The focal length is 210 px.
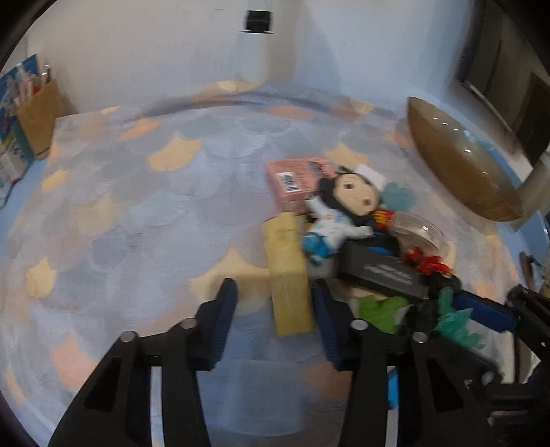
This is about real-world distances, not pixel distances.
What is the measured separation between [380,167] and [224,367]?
0.805 feet

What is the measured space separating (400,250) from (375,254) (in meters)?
0.040

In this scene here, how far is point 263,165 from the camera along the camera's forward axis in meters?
0.181

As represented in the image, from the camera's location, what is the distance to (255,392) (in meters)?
0.091

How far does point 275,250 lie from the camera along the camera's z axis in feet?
0.430

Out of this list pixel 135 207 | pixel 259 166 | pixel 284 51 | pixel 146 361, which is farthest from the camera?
pixel 284 51

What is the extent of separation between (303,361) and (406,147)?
1.050 feet

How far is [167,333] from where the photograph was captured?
2.73 inches

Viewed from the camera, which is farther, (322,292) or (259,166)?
(259,166)

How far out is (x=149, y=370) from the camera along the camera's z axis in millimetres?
61

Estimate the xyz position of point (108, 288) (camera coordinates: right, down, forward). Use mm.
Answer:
(-113, 40, 109)

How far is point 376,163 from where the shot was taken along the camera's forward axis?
0.723 feet

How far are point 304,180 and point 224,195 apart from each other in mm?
64

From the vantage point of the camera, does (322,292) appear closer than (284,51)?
Yes

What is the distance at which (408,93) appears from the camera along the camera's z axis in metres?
0.304

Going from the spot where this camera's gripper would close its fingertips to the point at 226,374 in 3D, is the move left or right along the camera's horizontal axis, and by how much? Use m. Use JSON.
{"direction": "left", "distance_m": 0.025}

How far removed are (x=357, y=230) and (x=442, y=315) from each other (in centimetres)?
8.3

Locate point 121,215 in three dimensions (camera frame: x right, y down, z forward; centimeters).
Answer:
(-12.5, -1.2, 14.2)

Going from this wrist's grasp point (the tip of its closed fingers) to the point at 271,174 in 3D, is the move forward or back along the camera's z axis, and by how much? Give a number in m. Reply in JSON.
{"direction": "forward", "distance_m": 0.031}

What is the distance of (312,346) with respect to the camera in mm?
110

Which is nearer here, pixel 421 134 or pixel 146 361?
pixel 146 361

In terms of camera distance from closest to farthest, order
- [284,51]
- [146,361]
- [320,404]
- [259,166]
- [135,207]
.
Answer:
1. [146,361]
2. [320,404]
3. [135,207]
4. [259,166]
5. [284,51]

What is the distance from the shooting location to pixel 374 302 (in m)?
0.114

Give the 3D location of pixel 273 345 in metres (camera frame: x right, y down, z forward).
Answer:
(0.001, 0.066, 0.108)

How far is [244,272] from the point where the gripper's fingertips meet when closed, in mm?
19

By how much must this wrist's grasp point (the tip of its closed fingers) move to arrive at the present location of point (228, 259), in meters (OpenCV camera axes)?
(-0.028, -0.015, 0.005)

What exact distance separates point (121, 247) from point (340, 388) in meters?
0.176
